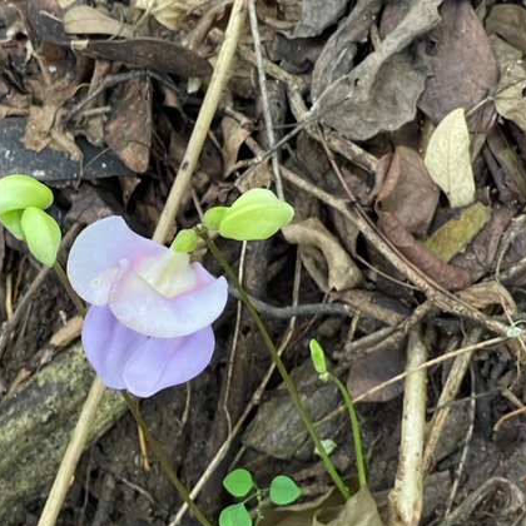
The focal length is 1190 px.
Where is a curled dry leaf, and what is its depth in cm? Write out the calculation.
Location: (451, 159)
Edge pixels: (447, 114), (456, 207)
Apparent span = sqrt((456 - 447)**2 + (207 - 114)**2) = 93 px
Actual span ~ 2.9 cm
Distance from the camera = focal length * actual span / apparent span = 1190 * 2.9 / 93 = 37.1 cm
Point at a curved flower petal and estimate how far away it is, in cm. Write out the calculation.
Location: (165, 308)
Edge pixels: (109, 302), (226, 303)
Apparent span = sqrt((226 - 109)**2 + (303 - 302)**2) = 117 px
Actual span ~ 2.9 cm
Distance from the camera = focal length * actual span / apparent span = 1190 * 2.9 / 117 = 29.5 cm
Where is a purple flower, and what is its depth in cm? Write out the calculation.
Location: (143, 308)
Edge pixels: (94, 223), (184, 381)
Apparent span = sqrt((184 - 94)**2 + (381 - 223)**2) = 182 px
Actual span ~ 4.5 cm
Distance from the camera = focal length * actual span / apparent span = 1190 * 4.5 / 182 = 29.4 cm
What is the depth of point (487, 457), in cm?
37.0
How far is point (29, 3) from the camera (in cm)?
39.3
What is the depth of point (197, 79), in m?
0.385
